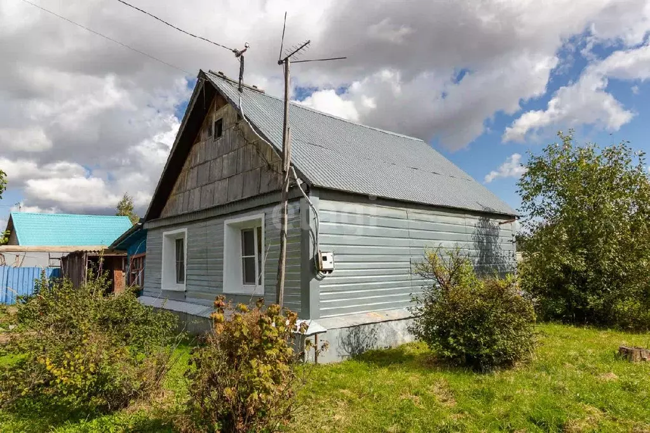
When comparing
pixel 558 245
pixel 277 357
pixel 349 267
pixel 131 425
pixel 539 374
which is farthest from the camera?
pixel 558 245

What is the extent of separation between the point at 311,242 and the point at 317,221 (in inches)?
16.6

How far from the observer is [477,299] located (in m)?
6.48

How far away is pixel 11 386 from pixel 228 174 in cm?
621

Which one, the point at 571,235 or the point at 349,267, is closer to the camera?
the point at 349,267

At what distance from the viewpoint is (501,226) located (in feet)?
40.2

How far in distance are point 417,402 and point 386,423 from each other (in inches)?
27.1

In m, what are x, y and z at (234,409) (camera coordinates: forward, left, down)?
(3.90, 0.87, 1.85)

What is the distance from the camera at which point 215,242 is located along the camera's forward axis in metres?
10.5

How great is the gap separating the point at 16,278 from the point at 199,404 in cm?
2120

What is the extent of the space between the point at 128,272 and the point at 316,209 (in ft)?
38.8

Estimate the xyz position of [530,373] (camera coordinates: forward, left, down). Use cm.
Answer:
(603, -303, 232)

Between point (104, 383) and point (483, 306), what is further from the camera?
point (483, 306)

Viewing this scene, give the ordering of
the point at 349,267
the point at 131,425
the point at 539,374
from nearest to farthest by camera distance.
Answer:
the point at 131,425 < the point at 539,374 < the point at 349,267

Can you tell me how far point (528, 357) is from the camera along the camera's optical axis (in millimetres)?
6742

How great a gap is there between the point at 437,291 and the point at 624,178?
7.40 meters

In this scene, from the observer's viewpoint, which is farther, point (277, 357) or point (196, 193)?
point (196, 193)

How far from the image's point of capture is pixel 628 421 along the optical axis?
14.6ft

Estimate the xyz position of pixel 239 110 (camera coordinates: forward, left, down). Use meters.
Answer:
(9.66, 2.01, -2.50)

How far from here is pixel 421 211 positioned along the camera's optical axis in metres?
9.84

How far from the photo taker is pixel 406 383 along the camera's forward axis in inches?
234

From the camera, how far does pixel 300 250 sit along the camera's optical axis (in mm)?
7785

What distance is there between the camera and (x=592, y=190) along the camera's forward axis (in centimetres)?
1077
